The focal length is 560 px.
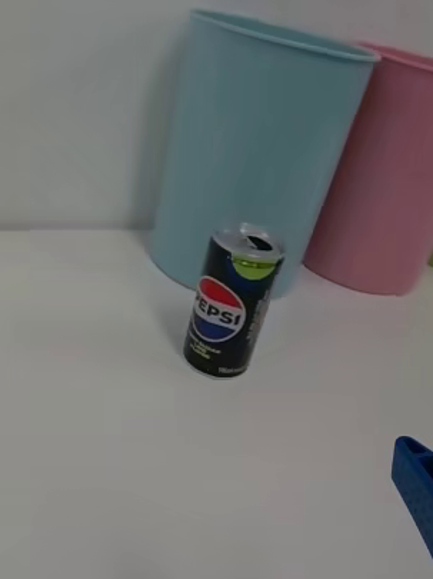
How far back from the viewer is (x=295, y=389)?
1.381 feet

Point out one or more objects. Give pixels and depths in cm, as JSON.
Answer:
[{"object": "light blue bin", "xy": [259, 162], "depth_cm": 45.4}, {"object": "can", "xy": [230, 305], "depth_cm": 38.3}]

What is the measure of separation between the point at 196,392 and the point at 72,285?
164 mm

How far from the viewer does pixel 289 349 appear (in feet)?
1.542

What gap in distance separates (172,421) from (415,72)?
36.3 centimetres

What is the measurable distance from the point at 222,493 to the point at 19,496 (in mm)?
111

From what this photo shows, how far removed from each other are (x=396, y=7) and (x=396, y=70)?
0.510ft

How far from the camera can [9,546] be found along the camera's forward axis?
260 millimetres

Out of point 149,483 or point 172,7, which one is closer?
point 149,483

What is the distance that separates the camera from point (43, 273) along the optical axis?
0.492 meters

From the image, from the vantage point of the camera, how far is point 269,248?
0.391 metres

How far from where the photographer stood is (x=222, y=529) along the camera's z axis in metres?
0.296

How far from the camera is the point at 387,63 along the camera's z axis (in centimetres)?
50.4

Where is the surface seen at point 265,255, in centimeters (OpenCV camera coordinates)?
(3.2, -2.3, 37.5)

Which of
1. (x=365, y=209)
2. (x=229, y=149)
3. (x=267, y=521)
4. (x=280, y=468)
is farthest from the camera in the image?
(x=365, y=209)

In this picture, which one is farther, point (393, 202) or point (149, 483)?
point (393, 202)

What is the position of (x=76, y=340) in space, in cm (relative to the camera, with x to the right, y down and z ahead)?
(-10.5, 3.9, 41.6)

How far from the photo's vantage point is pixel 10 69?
1.559ft
